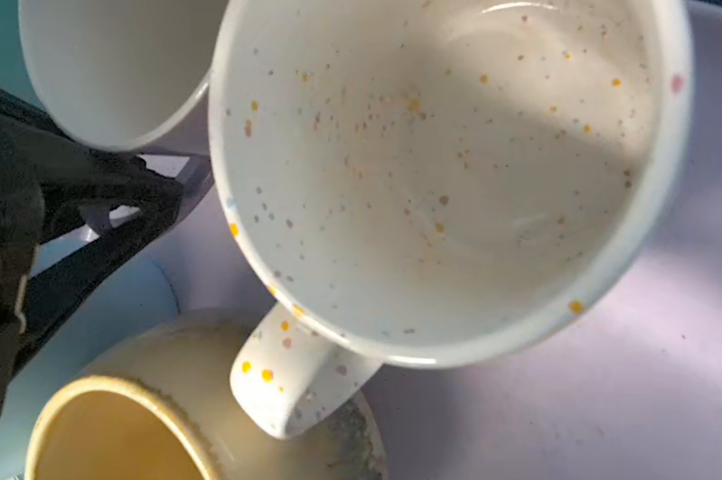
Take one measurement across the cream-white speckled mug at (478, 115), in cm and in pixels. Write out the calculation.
Real size ≈ 8.7 cm
Edge pixels: (210, 143), (693, 93)
Size in pixels = sqrt((693 - 210)^2 + (143 - 93)^2) = 486 px
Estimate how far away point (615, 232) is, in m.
0.094
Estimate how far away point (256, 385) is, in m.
0.138
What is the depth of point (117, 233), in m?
0.178
